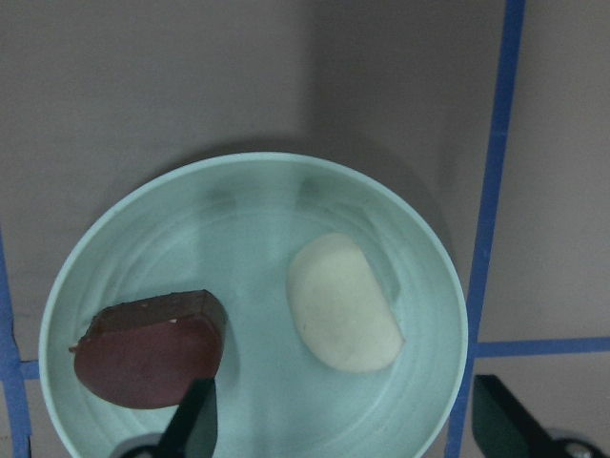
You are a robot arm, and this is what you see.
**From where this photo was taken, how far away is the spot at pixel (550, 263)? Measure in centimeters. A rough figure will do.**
25 cm

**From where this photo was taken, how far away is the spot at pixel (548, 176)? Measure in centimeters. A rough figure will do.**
23 cm

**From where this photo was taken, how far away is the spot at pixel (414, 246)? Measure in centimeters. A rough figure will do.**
21 cm

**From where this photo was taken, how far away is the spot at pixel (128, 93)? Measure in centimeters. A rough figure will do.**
19 cm

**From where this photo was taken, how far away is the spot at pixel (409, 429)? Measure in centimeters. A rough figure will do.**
24 cm

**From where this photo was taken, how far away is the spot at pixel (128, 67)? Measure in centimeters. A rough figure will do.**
19 cm

